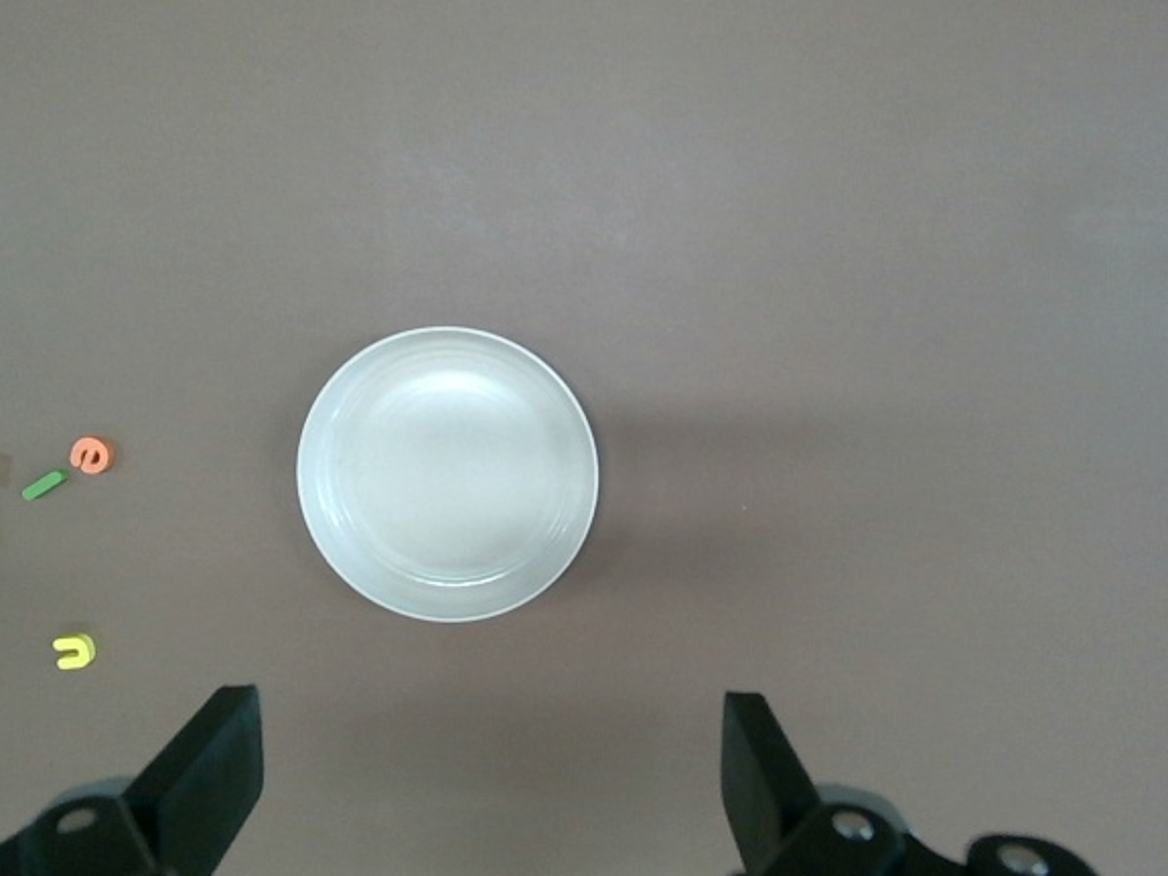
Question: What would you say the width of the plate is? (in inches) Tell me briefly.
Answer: About 7.7 in, judging by the image.

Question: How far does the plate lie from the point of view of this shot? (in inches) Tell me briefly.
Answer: Maybe 21.0 in.

